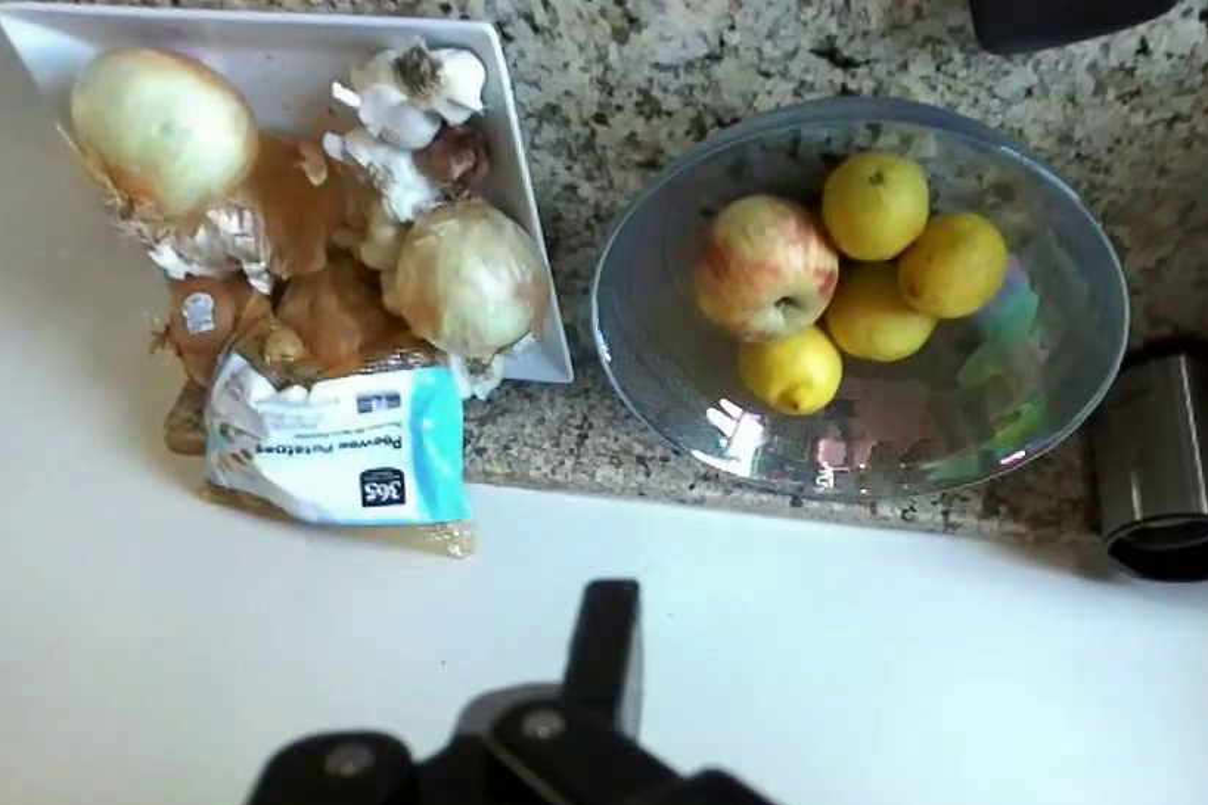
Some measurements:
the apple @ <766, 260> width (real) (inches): 3.2
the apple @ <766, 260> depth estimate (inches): 23.9
